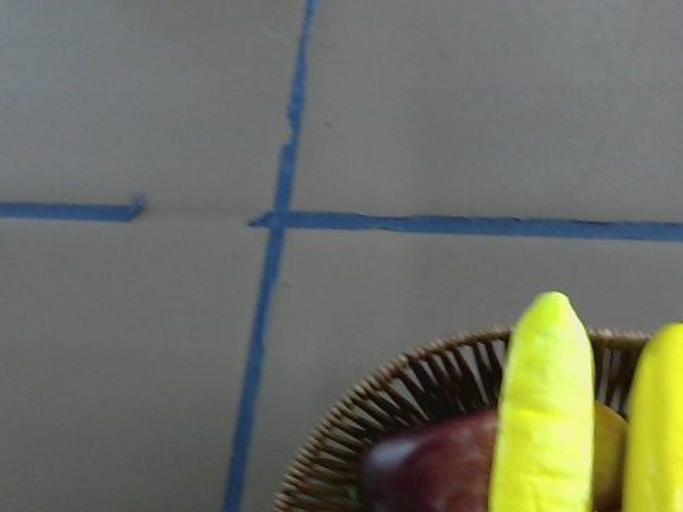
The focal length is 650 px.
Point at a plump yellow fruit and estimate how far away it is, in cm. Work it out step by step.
Pixel: (539, 501)
Edges: (491, 484), (592, 489)
Span in pixels = √((592 - 491)² + (489 - 484)²) = 101 px
True span ≈ 3.4 cm
Distance = focal length · true span / span in pixels = 650 · 3.4 / 101 = 21.9 cm
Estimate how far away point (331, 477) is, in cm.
30.1
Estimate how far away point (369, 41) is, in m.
0.377
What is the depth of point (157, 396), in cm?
36.1
